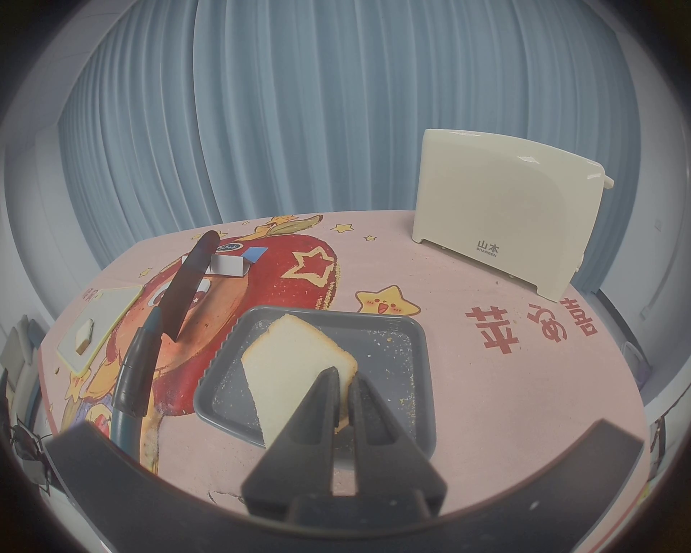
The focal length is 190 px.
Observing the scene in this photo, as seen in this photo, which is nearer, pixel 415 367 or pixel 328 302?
pixel 415 367

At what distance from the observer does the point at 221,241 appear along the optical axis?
0.343m

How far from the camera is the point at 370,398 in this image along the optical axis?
0.066 metres

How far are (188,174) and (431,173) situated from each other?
126.0 centimetres

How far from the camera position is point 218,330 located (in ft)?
0.526

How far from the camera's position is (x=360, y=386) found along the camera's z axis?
7.3 cm

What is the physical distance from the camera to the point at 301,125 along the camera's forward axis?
661 millimetres

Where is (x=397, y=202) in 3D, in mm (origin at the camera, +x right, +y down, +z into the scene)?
(253, -359, 847)

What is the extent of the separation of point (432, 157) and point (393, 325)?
0.201 m

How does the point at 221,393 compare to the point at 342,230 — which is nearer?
the point at 221,393

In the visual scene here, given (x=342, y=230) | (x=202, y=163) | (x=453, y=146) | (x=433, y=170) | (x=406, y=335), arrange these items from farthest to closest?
(x=202, y=163) → (x=342, y=230) → (x=433, y=170) → (x=453, y=146) → (x=406, y=335)

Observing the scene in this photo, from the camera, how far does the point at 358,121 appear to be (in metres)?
0.630

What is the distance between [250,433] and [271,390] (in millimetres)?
40

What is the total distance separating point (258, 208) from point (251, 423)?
1014 millimetres

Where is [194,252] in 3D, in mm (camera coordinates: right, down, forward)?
(-162, -26, 166)

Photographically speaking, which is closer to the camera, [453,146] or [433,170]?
[453,146]

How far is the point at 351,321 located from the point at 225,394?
0.373ft

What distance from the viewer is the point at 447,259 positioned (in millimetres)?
230

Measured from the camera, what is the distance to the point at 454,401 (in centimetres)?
10.0

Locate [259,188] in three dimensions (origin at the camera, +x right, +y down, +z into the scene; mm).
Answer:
(-441, -455, 855)

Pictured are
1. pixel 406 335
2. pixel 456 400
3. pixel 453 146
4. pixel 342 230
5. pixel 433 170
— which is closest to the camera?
pixel 456 400

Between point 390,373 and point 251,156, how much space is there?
1.035 meters

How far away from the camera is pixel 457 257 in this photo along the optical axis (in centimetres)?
23.2
